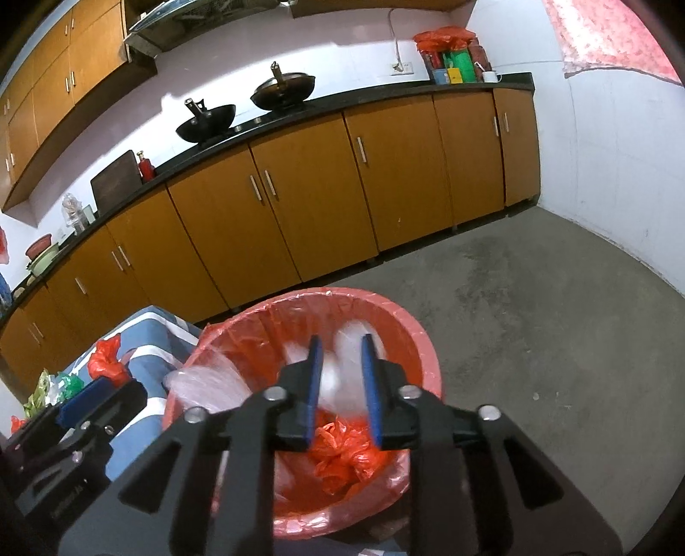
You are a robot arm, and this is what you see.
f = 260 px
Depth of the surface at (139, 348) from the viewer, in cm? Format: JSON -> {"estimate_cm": 31.4}
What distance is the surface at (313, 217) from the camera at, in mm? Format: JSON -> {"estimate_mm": 1050}
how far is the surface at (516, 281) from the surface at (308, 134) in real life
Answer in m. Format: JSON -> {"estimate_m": 0.993}
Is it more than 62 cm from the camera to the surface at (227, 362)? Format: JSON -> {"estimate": false}
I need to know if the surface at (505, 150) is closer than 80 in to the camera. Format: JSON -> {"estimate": true}
